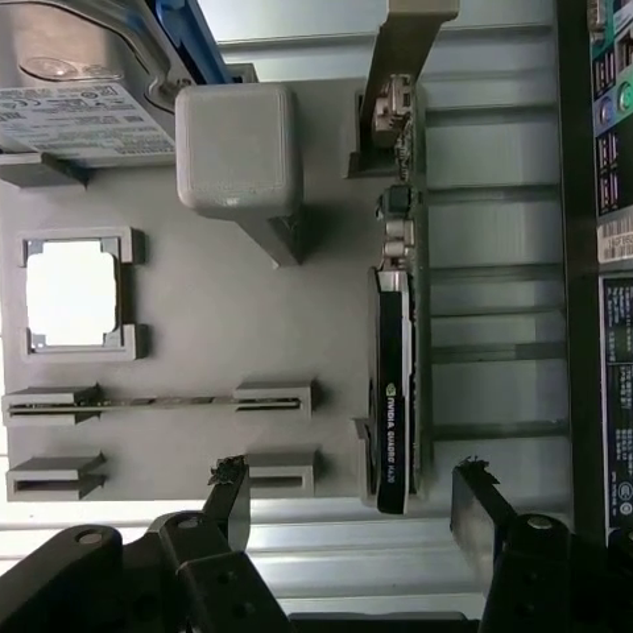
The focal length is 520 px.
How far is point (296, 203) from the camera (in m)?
0.128
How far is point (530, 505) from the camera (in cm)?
26.1
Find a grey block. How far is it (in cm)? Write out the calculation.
Position in the image: (42, 478)
Edge pixels: (55, 457), (57, 500)
Apparent size = √((57 - 55)² + (500 - 457)²) = 43 px
Actual size ≈ 2.1 cm
Depth = focal length × actual size / apparent size = 520 × 2.1 / 43 = 25.4 cm
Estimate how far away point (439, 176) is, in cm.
26.0
